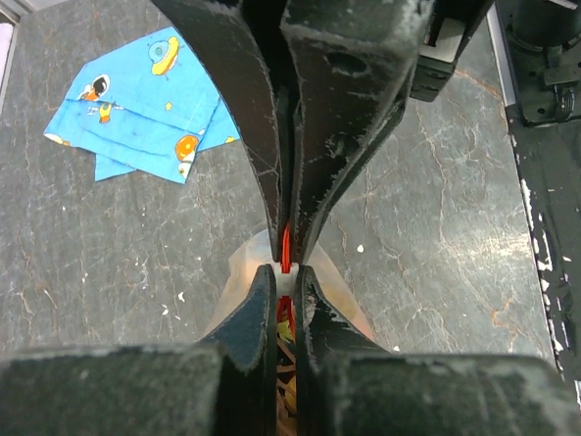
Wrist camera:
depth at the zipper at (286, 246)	0.142 metres
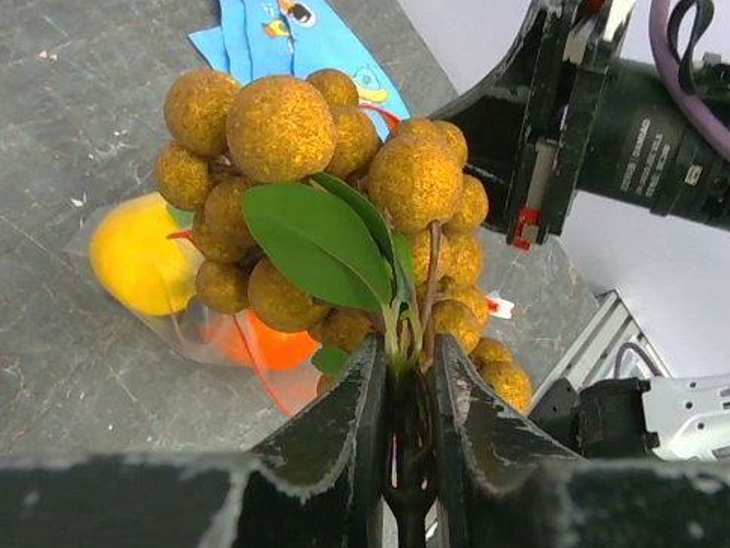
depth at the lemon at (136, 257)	0.384 metres
